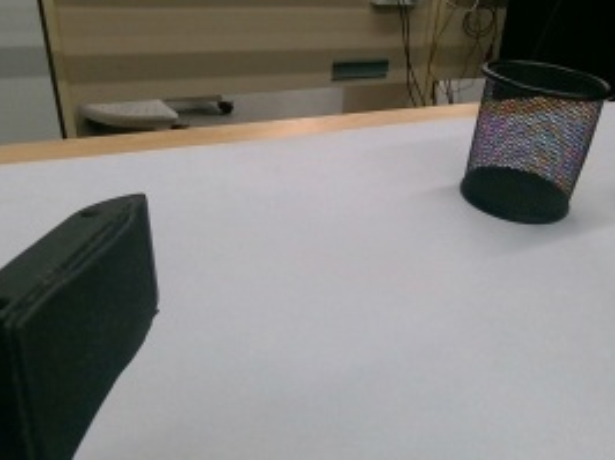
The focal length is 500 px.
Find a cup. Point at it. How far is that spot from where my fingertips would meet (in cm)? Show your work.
Where the fingertips would meet: at (376, 215), depth ≈ 11.4 cm
Cup: at (542, 100), depth ≈ 32.1 cm
Forward = object depth - fingertip depth = 32.1 - 11.4 = 20.7 cm
Right of the fingertips ≈ 12.4 cm
Down from the fingertips ≈ -6.0 cm
Straight-line distance = √(forward² + right² + down²) = √(20.7² + 12.4² + (-6.0)²) = 24.9 cm
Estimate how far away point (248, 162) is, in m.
0.420
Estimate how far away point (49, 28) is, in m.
1.245
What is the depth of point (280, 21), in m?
1.501
